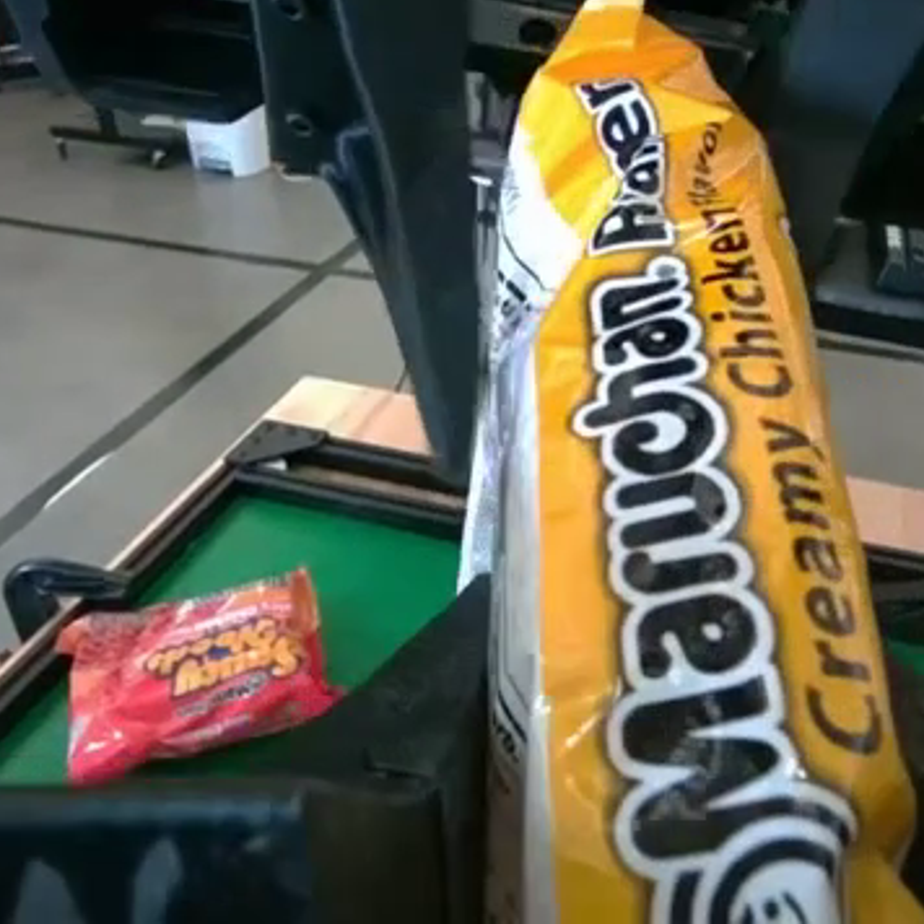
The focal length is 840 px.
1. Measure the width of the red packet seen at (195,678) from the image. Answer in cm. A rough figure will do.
Around 13cm
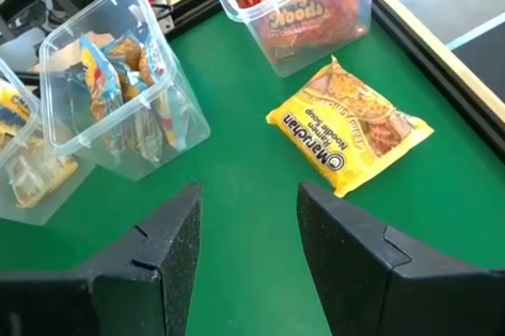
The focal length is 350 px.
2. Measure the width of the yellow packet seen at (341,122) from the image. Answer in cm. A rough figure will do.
Around 14cm
